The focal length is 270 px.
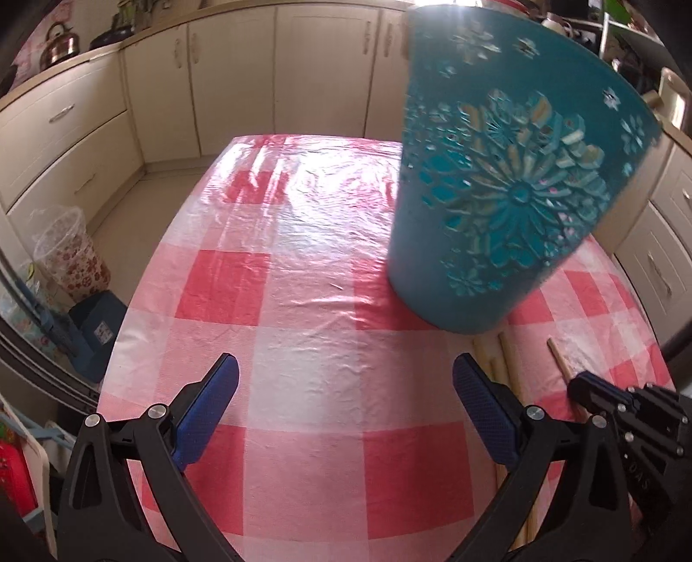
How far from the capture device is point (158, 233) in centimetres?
79.6

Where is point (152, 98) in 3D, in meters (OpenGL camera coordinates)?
(-0.864, 0.820, -0.739)

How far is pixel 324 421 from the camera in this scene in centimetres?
11.4

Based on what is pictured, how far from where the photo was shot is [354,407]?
12.0cm

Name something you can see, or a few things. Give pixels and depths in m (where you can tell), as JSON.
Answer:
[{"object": "clear patterned bin", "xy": [65, 255]}, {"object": "table", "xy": [303, 303], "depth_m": 0.156}]

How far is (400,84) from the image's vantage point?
793 millimetres

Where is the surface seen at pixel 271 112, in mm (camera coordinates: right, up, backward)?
(-293, 684, -895)

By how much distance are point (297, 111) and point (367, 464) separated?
1.120 meters

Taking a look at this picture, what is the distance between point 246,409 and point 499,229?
0.138 metres

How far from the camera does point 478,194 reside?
88 mm

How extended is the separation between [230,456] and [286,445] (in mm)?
28

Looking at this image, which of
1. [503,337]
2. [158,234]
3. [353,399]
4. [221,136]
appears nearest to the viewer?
[353,399]

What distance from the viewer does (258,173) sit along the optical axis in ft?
0.792

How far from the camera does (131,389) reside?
0.100 meters

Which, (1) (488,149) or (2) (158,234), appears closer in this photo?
(1) (488,149)

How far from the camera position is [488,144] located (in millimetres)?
72

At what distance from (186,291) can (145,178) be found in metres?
1.393

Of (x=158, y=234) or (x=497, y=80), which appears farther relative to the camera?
(x=158, y=234)
